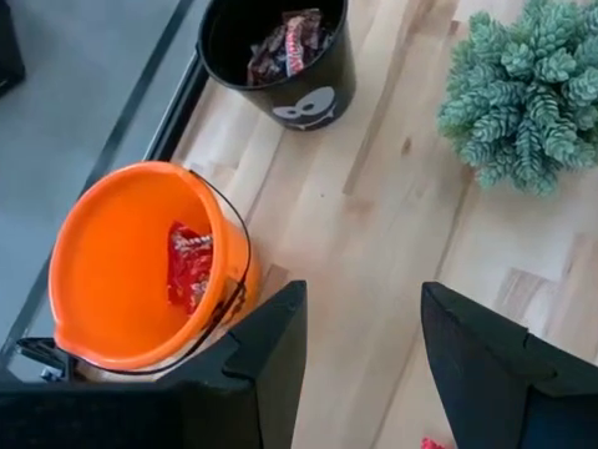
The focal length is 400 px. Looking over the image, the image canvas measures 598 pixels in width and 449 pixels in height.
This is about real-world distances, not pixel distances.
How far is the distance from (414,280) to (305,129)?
0.201m

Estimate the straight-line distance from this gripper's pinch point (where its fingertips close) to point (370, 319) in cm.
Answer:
28.9

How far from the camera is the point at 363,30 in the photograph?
46.6 cm

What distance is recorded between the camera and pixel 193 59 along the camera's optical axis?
52.4 cm

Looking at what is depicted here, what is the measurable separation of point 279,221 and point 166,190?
0.410 ft

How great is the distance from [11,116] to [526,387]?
2.492m

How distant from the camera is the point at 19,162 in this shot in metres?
1.939

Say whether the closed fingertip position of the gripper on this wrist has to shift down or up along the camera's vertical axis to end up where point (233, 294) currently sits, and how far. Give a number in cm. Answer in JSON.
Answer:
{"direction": "down", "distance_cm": 3.9}

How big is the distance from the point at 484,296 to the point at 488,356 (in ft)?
1.046

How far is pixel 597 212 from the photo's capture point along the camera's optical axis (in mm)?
335

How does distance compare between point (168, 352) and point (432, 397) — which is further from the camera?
point (432, 397)

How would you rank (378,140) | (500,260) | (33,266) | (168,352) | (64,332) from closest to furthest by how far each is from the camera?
(168,352) → (64,332) → (500,260) → (378,140) → (33,266)

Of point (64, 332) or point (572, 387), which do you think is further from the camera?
point (64, 332)

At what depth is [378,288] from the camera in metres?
0.388

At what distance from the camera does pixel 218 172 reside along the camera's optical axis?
0.487 metres

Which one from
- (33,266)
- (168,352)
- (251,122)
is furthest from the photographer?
(33,266)

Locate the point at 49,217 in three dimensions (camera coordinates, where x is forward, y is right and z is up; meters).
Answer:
(1.781, -1.055, 0.029)

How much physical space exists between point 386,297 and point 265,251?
0.456 ft

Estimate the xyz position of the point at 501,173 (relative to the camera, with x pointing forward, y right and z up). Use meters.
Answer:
(0.287, 0.149, 0.037)

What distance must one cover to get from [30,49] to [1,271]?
1.125m

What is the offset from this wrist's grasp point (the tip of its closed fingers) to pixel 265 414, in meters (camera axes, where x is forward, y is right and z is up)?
(-0.045, -0.023, -0.010)

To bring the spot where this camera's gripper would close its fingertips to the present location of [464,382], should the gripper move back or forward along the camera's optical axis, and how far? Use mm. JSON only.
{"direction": "back", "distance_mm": 31}

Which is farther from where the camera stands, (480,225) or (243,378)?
(480,225)

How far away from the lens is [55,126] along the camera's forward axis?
1912mm

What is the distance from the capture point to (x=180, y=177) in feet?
1.072

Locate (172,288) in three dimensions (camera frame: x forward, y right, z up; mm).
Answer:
(426, -130, -66)

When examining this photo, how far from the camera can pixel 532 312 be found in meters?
0.335
